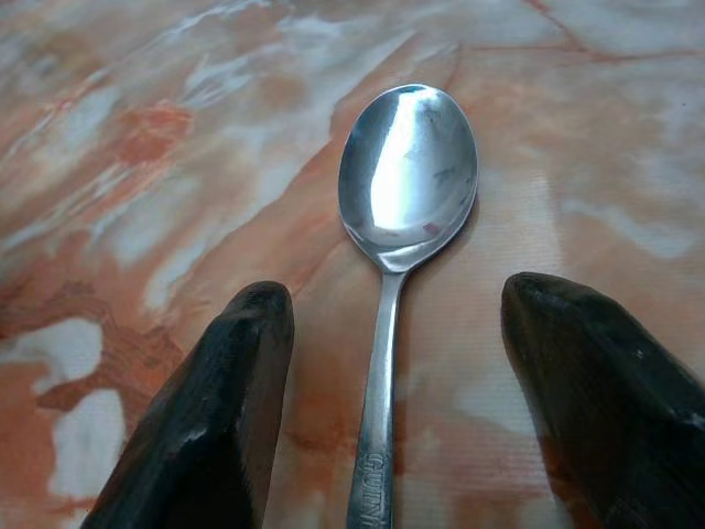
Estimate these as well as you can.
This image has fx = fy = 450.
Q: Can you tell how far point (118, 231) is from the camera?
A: 16.7cm, roughly.
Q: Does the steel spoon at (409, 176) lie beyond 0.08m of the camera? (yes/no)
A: yes
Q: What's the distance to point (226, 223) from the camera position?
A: Looks like 15.5cm.
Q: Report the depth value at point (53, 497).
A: 11.3cm, roughly.
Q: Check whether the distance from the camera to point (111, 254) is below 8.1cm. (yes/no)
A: no
